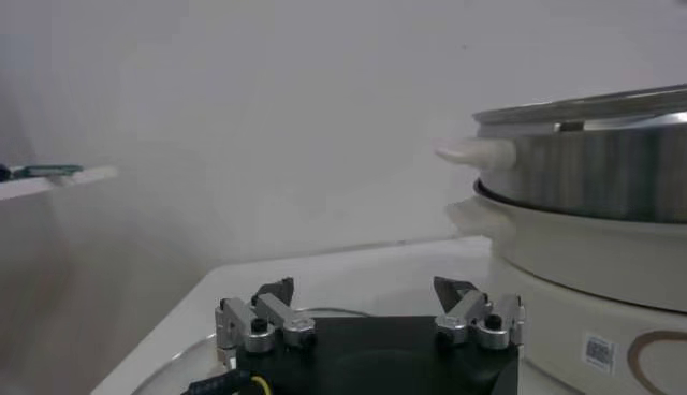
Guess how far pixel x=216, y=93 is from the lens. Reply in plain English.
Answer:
That's 0.60 meters.
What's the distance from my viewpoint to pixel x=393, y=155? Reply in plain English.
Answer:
0.62 meters, roughly.
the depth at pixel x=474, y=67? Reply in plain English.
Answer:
Close to 0.58 meters.
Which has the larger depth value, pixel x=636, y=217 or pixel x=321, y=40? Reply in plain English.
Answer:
That would be pixel x=321, y=40.
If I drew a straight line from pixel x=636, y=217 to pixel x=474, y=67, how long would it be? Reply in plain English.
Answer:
That's roughly 0.44 meters.
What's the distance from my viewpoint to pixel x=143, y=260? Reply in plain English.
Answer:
Roughly 0.67 meters.
